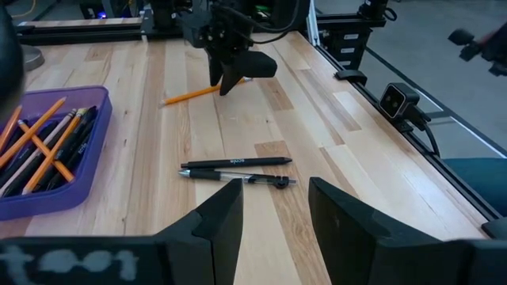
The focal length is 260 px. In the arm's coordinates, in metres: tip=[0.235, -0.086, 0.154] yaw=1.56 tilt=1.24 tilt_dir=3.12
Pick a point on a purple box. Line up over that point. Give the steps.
Purple box: at (48, 194)
Going straight down, the gripper lands: below the picture
Gap right in the picture ~ -0.215 m
Gap up in the picture ~ 0.096 m
Picture right, in the arm's axes = (cos(yaw), sin(yaw)) = (cos(1.56), sin(1.56)) = (0.011, 1.000)
Picture up, in the arm's axes = (-sin(yaw), cos(yaw)) = (-1.000, 0.011)
Move = gap right * picture right + gap up * picture up = -0.215 * (0.011, 1.000) + 0.096 * (-1.000, 0.011) = (-0.098, -0.214) m
Goal = tip + move = (0.235, -0.086) + (-0.098, -0.214) = (0.137, -0.300) m
Length of the move = sqrt((-0.098)**2 + (-0.214)**2) = 0.235 m
Lined up to begin with (within 0.02 m)? 0.235 >= 0.02, so no
